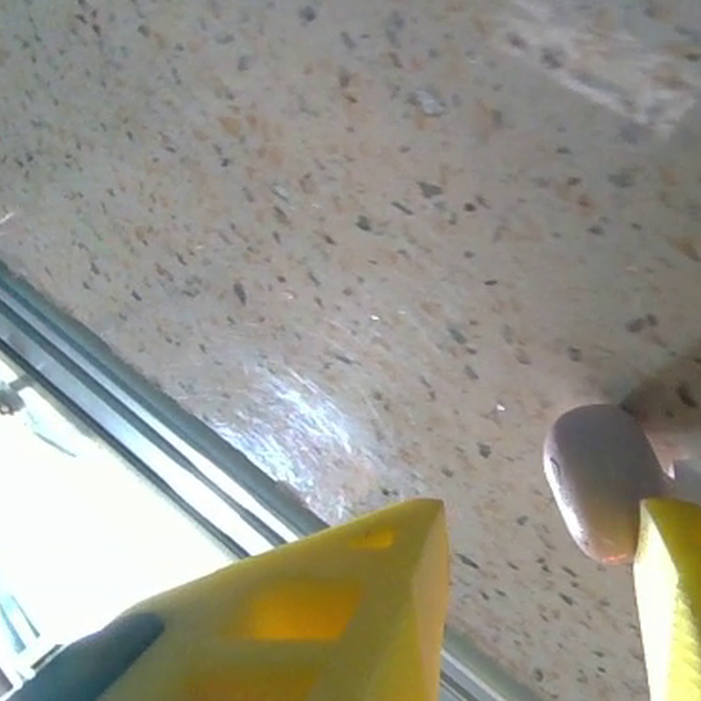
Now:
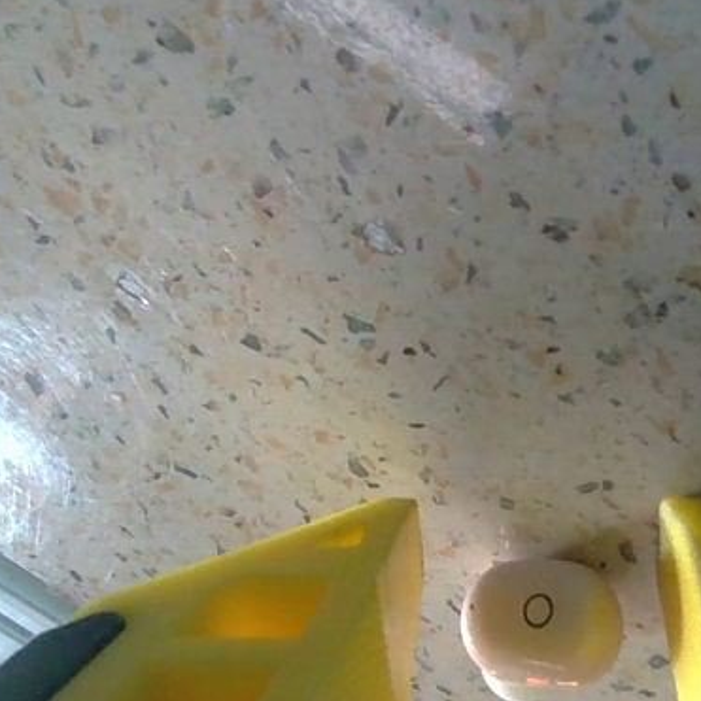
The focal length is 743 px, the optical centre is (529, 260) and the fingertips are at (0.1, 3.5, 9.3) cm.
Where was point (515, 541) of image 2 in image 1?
[591, 396]
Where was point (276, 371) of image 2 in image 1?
[384, 248]
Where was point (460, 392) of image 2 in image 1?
[514, 241]
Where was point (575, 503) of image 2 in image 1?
[629, 345]
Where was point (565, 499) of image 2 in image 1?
[620, 342]
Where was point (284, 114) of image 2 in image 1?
[346, 7]
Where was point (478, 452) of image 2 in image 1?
[542, 302]
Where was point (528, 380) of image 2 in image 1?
[562, 217]
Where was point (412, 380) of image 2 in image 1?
[478, 236]
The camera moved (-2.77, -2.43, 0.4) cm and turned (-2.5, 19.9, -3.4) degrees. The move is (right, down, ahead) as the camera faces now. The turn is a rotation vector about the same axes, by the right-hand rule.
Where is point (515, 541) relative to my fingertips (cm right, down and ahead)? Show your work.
Match in image 1: (591, 396)
Lens distortion: small
Corrected for the turn = (591, 396) rotated by (2.5, -19.9, 3.4) degrees = (321, 362)
Shift in x = 321 - 515 = -194 px
Pixels from centre = 321 - 529 = -208 px
Depth = (focal length × move right - pixels from centre × move ahead) / shift = (743 × (-2.77) - (-208) × 0.4) / (-194) = (-2058.11 - (-83.2)) / (-194) = -1974.91 / (-194) = 10.2 cm
Right of the camera = (x - centre x) × depth / focal length = (515 - 529) × 10.2 / 743 = -0.2 cm
Down from the camera = (y - centre y) × depth / focal length = (541 - 260) × 10.2 / 743 = 3.9 cm
Offset = (right, down, depth) - fingertips = (-0.2, 3.9, 10.2) - (0.1, 3.5, 9.3) = (-0.3, 0.4, 0.9) cm
Between the fingers? maybe
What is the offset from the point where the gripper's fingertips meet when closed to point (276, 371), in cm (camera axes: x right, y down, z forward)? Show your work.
Match in image 1: (384, 248)
Lens distortion: small
Corrected for the turn = (384, 248) rotated by (2.5, -19.9, 3.4) degrees = (85, 193)
Shift in x = 85 - 276 = -191 px
Pixels from centre = 85 - 529 = -444 px
Depth = (focal length × move right - pixels from centre × move ahead) / shift = (743 × (-2.77) - (-444) × 0.4) / (-191) = (-2058.11 - (-177.6)) / (-191) = -1880.51 / (-191) = 9.8 cm
Right of the camera = (x - centre x) × depth / focal length = (276 - 529) × 9.8 / 743 = -3.3 cm
Down from the camera = (y - centre y) × depth / focal length = (371 - 260) × 9.8 / 743 = 1.5 cm
Offset = (right, down, depth) - fingertips = (-3.3, 1.5, 9.8) - (0.1, 3.5, 9.3) = (-3.4, -2.0, 0.5) cm
Between the fingers? maybe
